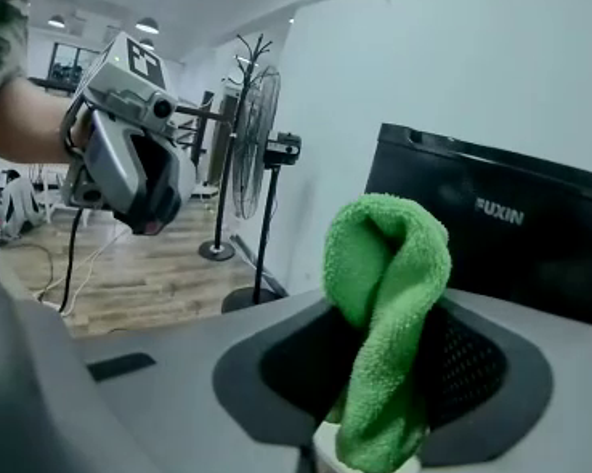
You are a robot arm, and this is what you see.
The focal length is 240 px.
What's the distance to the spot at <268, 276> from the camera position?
1.94 metres or so.
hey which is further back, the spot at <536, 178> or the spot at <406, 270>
The spot at <536, 178> is deeper.
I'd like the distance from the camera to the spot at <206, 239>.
Looks like 2.39 metres.
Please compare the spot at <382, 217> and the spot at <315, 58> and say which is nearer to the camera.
The spot at <382, 217> is in front.
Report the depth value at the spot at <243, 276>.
Its depth is about 2.02 metres.
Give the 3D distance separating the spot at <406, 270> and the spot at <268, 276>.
Best guess: 1.89 metres.
